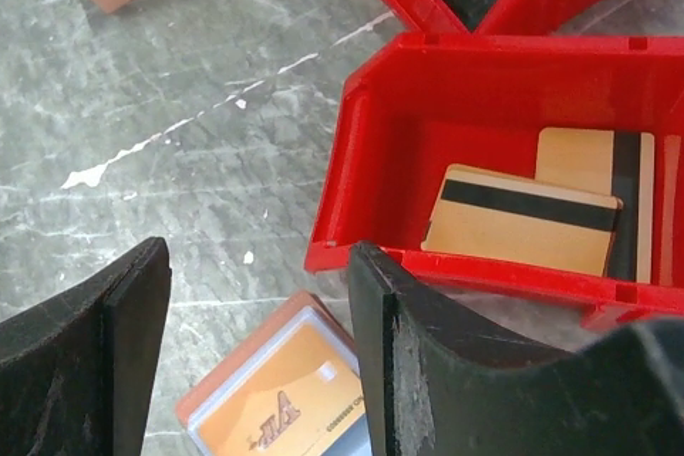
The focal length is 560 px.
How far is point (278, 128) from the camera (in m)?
0.379
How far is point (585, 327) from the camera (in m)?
0.271
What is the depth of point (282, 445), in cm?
29.1
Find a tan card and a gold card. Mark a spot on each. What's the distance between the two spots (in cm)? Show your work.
Tan card: at (494, 215), depth: about 30.0 cm
Gold card: at (295, 405), depth: about 29.6 cm
Difference in the image plane: about 14.7 cm
Depth difference = 30.0 - 29.6 = 0.4 cm
Distance = sqrt(difference in the image plane^2 + depth difference^2) = sqrt(14.7^2 + 0.4^2) = 14.7 cm
